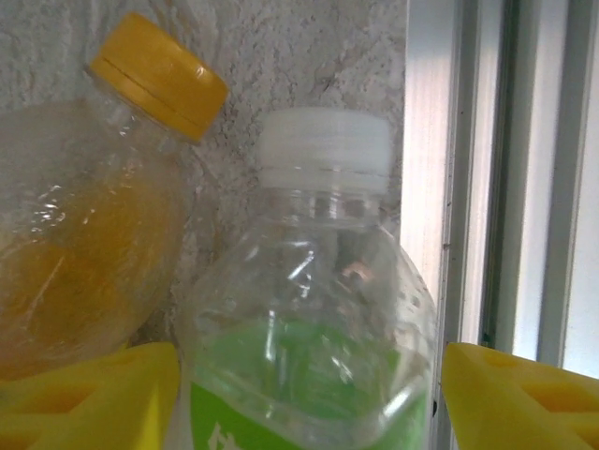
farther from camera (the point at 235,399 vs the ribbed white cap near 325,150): the ribbed white cap near 325,150
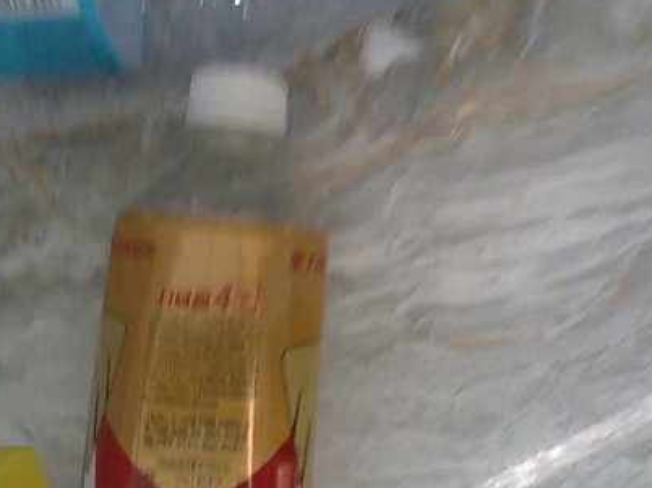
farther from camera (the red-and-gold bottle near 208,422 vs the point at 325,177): the point at 325,177
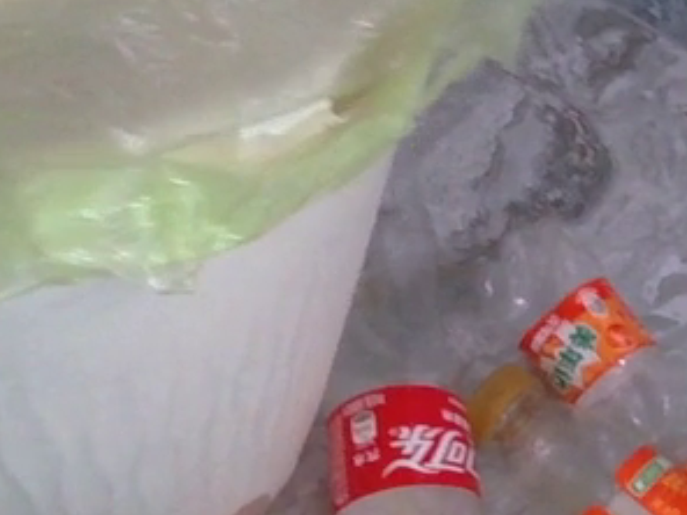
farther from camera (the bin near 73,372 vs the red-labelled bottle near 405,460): the red-labelled bottle
